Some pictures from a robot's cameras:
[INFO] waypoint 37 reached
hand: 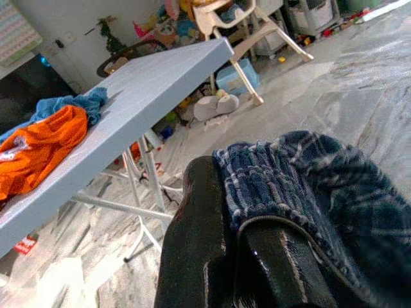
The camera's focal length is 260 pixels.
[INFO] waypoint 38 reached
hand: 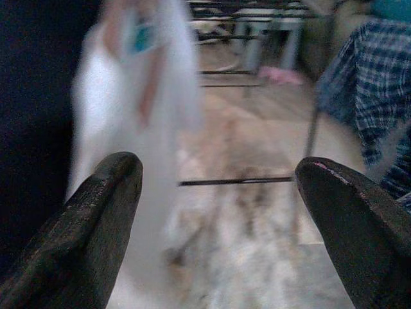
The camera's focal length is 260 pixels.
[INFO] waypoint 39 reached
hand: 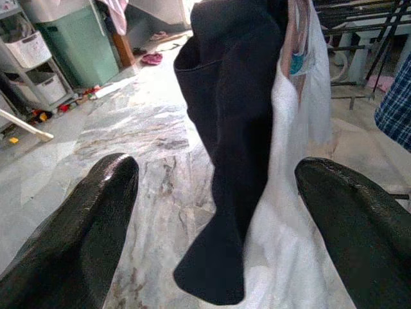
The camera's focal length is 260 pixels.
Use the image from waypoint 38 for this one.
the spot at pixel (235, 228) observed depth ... 863mm
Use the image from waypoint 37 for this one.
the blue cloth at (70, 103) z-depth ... 658mm
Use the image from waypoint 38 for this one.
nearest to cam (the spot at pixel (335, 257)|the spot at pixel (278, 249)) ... the spot at pixel (335, 257)
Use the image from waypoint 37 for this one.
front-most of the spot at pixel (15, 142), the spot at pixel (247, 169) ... the spot at pixel (247, 169)
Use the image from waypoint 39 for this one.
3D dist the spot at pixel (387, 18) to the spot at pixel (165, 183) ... 1188mm
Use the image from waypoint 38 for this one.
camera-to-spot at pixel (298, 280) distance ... 765mm
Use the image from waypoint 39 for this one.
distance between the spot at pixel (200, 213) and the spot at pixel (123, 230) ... 948mm
